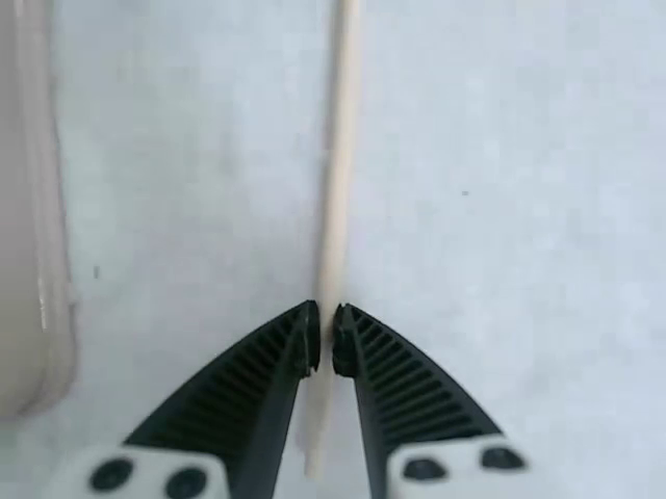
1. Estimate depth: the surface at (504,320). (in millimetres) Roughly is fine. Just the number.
149
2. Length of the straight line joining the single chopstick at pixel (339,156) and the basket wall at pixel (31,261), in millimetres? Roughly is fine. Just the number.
108
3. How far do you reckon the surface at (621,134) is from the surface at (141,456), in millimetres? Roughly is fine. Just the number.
146
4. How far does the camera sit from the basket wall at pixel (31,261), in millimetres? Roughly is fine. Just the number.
157
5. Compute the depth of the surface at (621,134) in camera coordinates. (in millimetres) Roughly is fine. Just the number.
137
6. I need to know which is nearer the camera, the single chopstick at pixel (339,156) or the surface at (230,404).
surface at (230,404)
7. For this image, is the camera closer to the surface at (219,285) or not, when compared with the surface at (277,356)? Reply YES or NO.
NO
